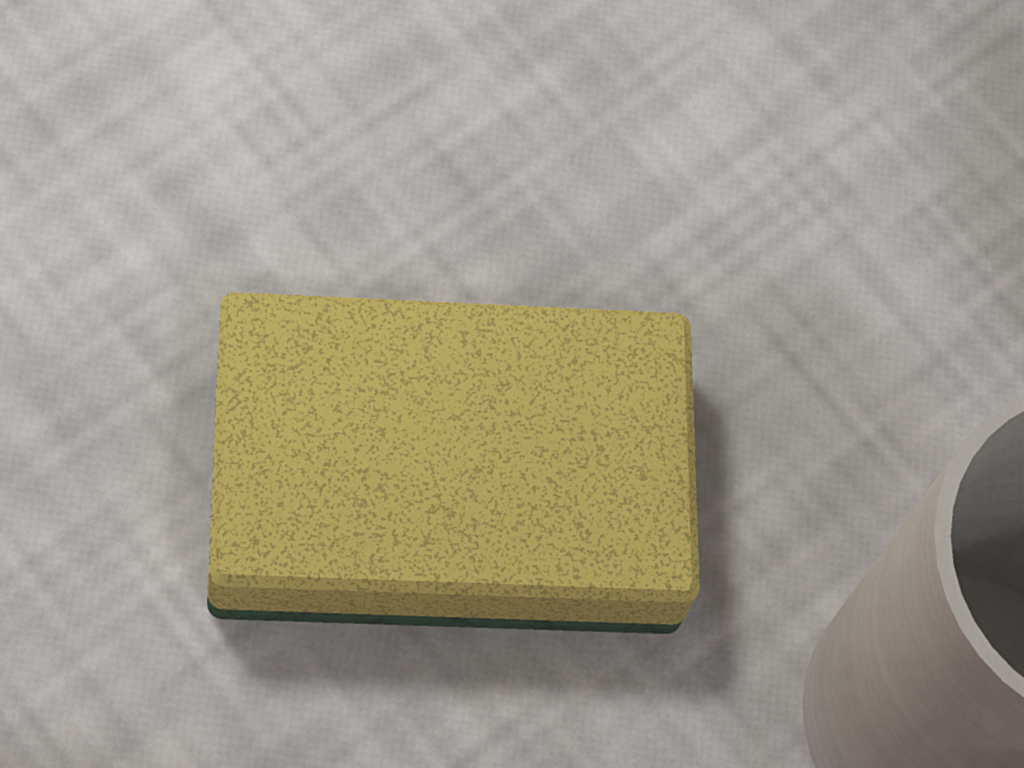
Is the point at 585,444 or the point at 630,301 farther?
the point at 630,301

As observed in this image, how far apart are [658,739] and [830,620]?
0.05 meters

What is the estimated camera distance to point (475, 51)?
642mm

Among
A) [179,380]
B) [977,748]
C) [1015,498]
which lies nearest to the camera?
[977,748]

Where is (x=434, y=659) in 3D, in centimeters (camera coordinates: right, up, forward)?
(-1.7, -6.0, 58.2)

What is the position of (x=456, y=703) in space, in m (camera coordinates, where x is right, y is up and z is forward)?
(-0.012, -0.069, 0.578)

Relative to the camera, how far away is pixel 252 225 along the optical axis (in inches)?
24.29

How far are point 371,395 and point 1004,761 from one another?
0.16 metres

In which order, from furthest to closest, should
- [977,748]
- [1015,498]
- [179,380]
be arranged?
[179,380], [1015,498], [977,748]

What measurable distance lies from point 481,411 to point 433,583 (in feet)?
0.13

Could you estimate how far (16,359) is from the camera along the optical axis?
59.7 centimetres

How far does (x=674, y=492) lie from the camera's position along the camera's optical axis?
57.6 cm

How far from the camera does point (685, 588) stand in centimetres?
56.8

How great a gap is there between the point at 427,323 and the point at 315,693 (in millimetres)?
83

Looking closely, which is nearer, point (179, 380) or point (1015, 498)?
point (1015, 498)

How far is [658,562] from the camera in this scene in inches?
22.43

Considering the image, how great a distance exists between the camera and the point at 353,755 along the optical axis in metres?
0.57

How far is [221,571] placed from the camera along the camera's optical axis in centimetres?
55.7

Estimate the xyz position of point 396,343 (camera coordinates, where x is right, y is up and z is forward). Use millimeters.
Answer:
(-25, 9, 582)

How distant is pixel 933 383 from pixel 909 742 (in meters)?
0.12

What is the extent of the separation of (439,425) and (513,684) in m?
0.06

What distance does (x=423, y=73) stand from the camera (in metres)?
0.64

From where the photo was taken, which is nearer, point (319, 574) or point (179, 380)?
point (319, 574)
